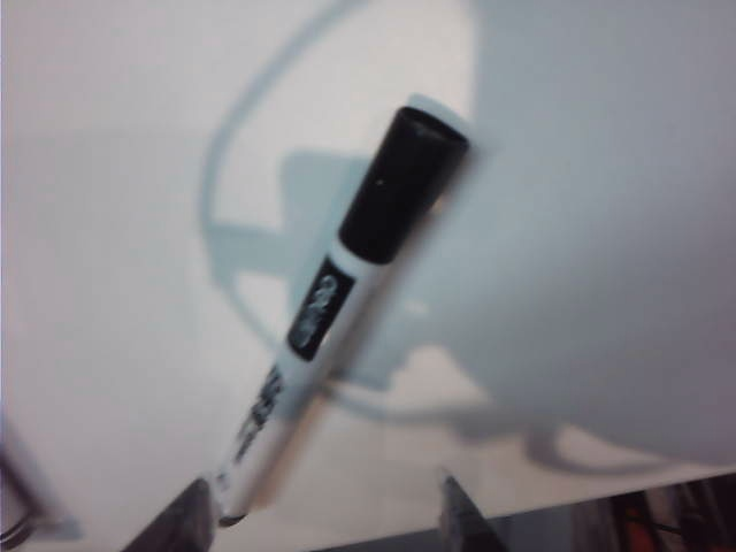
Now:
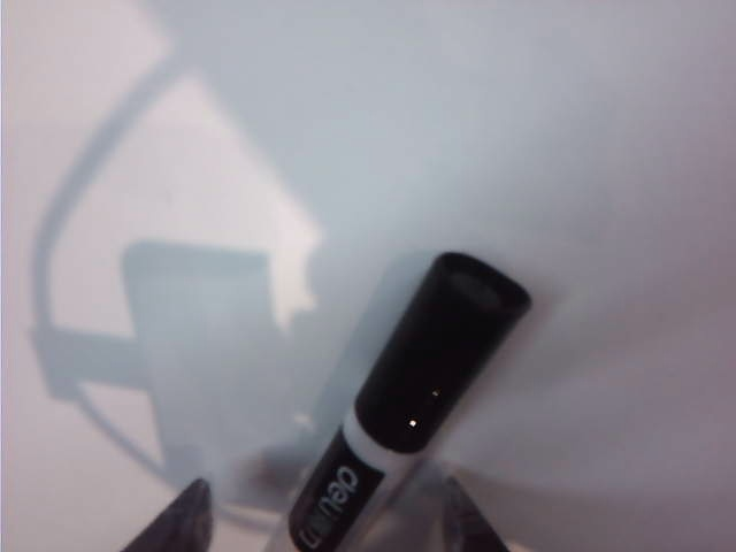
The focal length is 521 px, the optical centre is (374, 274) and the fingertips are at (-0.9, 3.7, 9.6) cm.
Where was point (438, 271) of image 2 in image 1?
[400, 117]
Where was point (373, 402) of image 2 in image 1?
[351, 223]
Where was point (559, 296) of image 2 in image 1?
[493, 148]
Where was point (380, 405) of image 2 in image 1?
[355, 224]
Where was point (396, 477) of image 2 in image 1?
[366, 283]
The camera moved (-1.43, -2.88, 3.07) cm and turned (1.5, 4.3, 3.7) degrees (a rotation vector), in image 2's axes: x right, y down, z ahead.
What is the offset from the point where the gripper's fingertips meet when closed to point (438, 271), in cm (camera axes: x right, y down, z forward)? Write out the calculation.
In image 1: (400, 117)
Lens distortion: small
Corrected for the turn = (400, 117) rotated by (-1.5, -4.3, -3.7) degrees = (351, 132)
Shift in y = 132 − 271 = -139 px
Pixels from centre = 132 − 274 = -142 px
Depth = (focal length × move down − pixels from centre × move ahead) / shift = (521 × (-2.88) − (-142) × 3.07) / (-139) = (-1500.48 − (-435.94)) / (-139) = -1064.54 / (-139) = 7.7 cm
Right of the camera = (x − centre x) × depth / focal length = (438 − 374) × 7.7 / 521 = 0.9 cm
Down from the camera = (y − centre y) × depth / focal length = (271 − 274) × 7.7 / 521 = 0.0 cm
From the fingertips = (right, down, depth) − fingertips = (0.9, 0.0, 7.7) − (-0.9, 3.7, 9.6) = (1.8, -3.7, -1.9) cm
Between the fingers? no
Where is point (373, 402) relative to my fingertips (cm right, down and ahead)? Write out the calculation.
In image 1: (351, 223)
Lens distortion: small
Corrected for the turn = (351, 223) rotated by (-1.5, -4.3, -3.7) degrees = (309, 239)
Shift in y = 239 − 402 = -163 px
Pixels from centre = 239 − 274 = -35 px
Depth = (focal length × move down − pixels from centre × move ahead) / shift = (521 × (-2.88) − (-35) × 3.07) / (-163) = (-1500.48 − (-107.45)) / (-163) = -1393.03 / (-163) = 8.5 cm
Right of the camera = (x − centre x) × depth / focal length = (373 − 374) × 8.5 / 521 = 0.0 cm
Down from the camera = (y − centre y) × depth / focal length = (402 − 274) × 8.5 / 521 = 2.1 cm
From the fingertips = (right, down, depth) − fingertips = (0.0, 2.1, 8.5) − (-0.9, 3.7, 9.6) = (0.9, -1.6, -1.1) cm
Between the fingers? no
